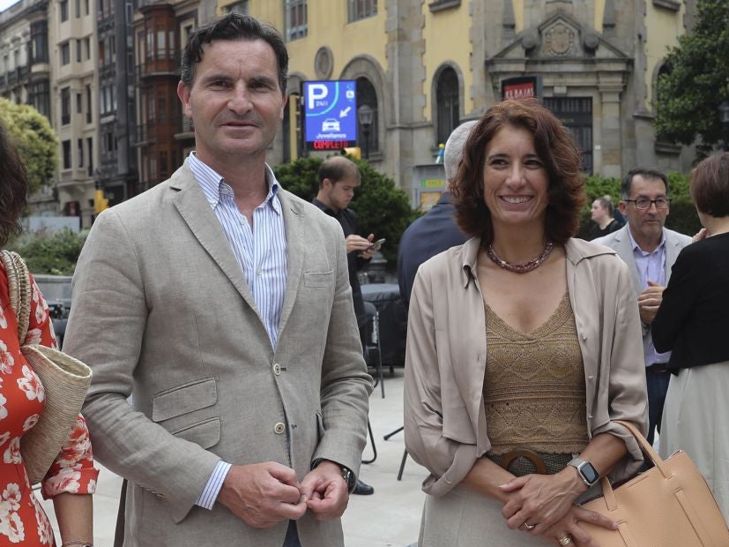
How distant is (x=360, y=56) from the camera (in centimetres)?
3777

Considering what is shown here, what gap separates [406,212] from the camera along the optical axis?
20872 millimetres

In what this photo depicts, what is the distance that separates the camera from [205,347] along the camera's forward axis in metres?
2.72

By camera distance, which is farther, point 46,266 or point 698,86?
point 698,86

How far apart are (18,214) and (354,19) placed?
37.0m

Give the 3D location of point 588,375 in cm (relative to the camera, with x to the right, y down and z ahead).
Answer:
(58, 27, 279)

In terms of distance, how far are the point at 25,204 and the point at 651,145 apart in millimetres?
31922

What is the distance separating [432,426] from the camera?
2.83 metres

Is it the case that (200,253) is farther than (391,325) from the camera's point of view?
No

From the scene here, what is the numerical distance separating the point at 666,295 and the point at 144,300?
2.55m

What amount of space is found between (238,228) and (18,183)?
54 cm

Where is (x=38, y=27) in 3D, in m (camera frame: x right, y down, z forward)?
(-21.27, -16.29, 77.81)

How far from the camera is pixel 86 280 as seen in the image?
2.72m

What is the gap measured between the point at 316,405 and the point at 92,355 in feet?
1.84

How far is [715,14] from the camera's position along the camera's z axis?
105 feet

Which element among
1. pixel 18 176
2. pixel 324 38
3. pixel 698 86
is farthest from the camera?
pixel 324 38

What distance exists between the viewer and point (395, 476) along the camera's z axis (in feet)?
28.1

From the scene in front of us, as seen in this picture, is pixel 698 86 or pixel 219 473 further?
pixel 698 86

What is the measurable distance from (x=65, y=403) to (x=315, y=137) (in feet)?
86.1

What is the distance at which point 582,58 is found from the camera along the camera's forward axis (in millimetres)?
31883

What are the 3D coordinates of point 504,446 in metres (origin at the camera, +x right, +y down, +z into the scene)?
(0.36, 0.45, 2.79)

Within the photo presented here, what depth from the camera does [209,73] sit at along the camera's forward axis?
111 inches

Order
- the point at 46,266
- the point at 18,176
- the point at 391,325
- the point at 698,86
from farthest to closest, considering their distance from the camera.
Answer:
1. the point at 698,86
2. the point at 46,266
3. the point at 391,325
4. the point at 18,176
